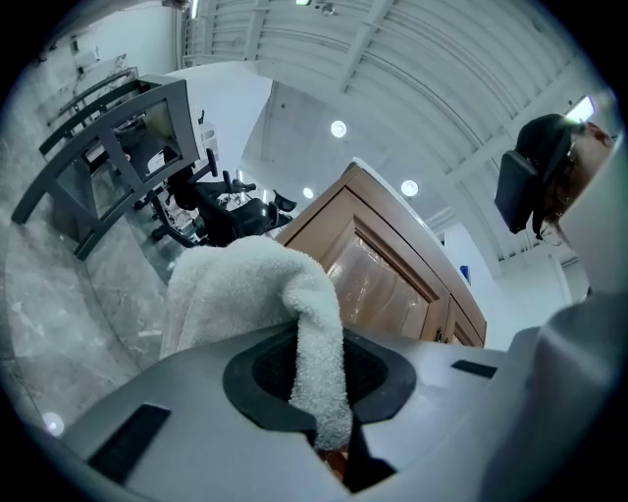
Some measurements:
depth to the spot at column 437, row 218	3936 mm
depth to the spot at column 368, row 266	186 mm
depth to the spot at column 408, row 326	175 mm
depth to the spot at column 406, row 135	1499 mm
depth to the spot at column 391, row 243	205 mm
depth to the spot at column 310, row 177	7116 mm
